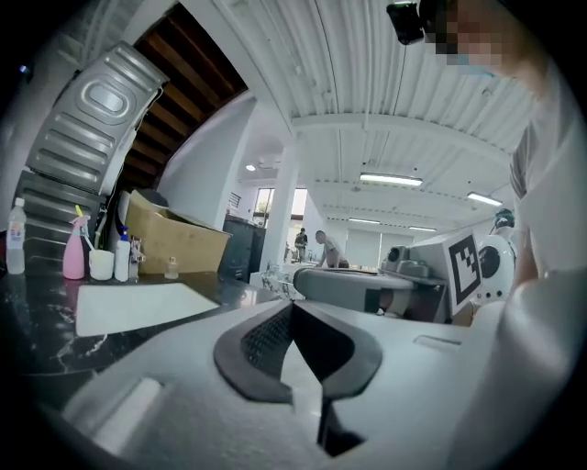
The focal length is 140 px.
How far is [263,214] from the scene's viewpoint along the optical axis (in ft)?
13.37

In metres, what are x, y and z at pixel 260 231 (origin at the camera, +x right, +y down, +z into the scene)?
(-0.454, -0.034, 1.958)

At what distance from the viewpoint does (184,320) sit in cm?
28.7

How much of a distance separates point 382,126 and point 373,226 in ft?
12.21

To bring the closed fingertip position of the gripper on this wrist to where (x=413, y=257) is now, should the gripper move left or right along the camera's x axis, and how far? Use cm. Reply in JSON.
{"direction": "right", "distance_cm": 12.7}

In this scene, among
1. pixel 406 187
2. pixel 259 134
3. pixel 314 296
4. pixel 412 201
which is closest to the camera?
pixel 314 296

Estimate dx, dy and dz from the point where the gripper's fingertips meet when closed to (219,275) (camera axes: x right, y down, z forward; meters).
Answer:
(-0.471, 0.212, 0.692)

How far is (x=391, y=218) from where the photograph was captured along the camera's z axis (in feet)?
13.01

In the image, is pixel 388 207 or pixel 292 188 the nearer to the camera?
pixel 292 188

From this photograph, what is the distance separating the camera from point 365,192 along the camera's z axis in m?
3.24

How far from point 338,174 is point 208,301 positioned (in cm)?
333.8

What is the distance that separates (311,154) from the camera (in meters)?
2.49

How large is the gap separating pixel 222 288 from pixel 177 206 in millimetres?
1359

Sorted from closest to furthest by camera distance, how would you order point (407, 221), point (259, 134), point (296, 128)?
point (296, 128) → point (259, 134) → point (407, 221)

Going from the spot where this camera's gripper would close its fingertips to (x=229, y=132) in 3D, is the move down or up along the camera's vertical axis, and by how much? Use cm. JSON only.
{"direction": "up", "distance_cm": 116.7}

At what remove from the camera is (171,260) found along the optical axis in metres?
0.53

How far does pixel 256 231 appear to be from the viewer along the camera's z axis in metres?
1.88

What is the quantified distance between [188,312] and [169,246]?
0.40 m

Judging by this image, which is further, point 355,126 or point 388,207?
point 388,207

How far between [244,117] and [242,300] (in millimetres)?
1739

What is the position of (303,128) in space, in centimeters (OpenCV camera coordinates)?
(14.9, -148.6, 167.8)

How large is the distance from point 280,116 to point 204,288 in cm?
195.8

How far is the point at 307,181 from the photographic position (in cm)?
306.5

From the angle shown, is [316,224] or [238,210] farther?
[316,224]

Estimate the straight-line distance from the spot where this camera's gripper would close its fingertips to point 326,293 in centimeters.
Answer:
2.1

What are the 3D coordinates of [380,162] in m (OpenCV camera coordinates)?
(1.683, -1.371, 2.233)

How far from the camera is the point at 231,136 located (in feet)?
3.98
